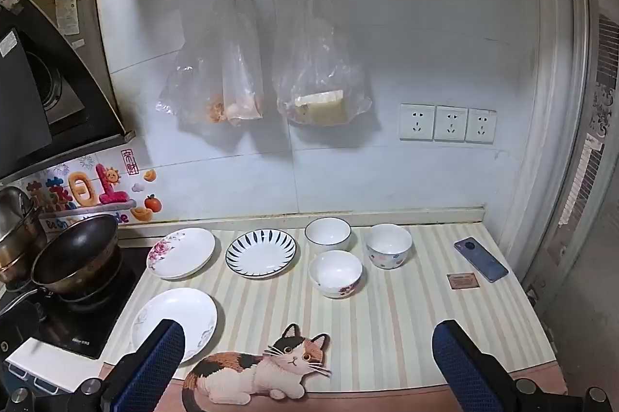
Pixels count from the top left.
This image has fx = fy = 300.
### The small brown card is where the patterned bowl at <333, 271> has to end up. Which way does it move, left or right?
Right

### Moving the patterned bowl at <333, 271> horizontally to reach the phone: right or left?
Right

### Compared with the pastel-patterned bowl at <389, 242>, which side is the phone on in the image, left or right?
Right

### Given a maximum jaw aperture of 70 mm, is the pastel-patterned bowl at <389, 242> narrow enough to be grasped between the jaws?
Nope

